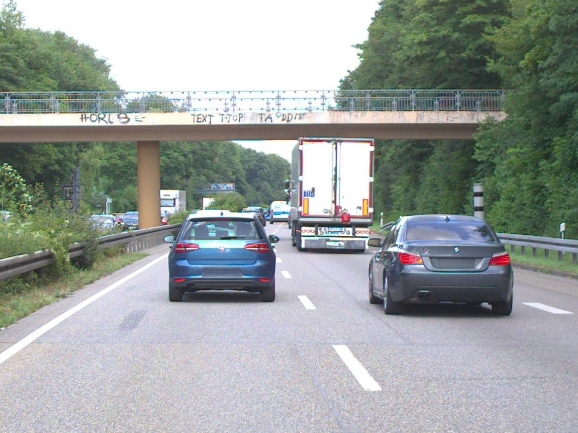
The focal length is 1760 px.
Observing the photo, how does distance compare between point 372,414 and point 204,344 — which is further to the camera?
point 204,344

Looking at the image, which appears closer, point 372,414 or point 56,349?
point 372,414

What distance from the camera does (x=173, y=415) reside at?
506 inches

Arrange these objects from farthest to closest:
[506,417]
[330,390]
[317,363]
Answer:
1. [317,363]
2. [330,390]
3. [506,417]

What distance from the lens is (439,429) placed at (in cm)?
1244

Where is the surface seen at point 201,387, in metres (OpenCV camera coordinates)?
(-0.75, 1.46, 15.04)

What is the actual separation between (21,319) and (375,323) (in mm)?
4759

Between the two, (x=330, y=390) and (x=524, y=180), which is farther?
(x=524, y=180)

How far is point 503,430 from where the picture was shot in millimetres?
12397

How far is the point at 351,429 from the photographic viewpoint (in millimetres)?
12341

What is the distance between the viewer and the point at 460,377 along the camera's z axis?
16242 millimetres

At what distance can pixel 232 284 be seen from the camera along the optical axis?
26.9 meters

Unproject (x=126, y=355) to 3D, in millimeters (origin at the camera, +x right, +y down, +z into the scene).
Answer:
(-1682, 1435, 18076)

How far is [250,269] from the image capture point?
26.9 m

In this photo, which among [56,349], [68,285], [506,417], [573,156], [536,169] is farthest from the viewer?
[536,169]

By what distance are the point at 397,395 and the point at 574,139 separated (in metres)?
45.6

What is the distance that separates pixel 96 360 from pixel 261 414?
15.7 ft

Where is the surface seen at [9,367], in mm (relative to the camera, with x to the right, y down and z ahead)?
(-2655, 1429, 16592)

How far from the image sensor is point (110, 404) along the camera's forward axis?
44.9ft

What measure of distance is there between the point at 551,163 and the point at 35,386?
1996 inches

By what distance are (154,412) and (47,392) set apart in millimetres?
1723

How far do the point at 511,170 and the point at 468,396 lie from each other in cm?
6376

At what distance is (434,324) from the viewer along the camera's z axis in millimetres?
23489
